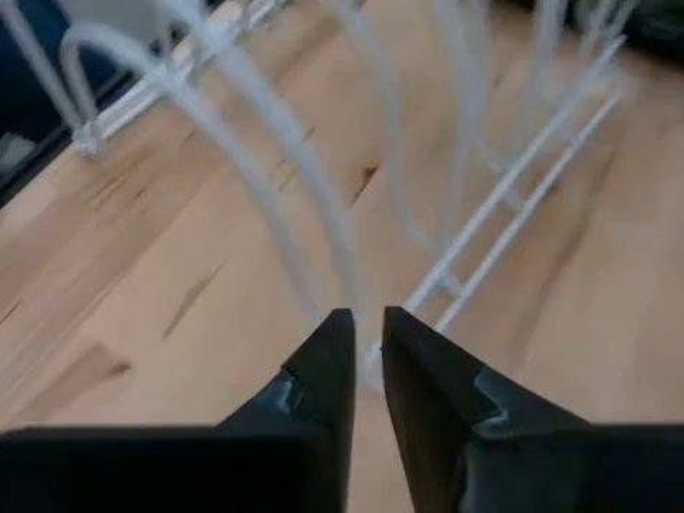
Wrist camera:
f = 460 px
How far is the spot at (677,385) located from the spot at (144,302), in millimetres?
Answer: 291 mm.
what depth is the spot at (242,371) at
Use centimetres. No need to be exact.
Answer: 24 cm.
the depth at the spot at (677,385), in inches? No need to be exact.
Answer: 10 in.
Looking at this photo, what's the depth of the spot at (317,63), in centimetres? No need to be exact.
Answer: 34 cm.
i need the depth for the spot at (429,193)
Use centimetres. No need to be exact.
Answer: 30 cm.
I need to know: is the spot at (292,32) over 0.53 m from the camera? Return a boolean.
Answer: False
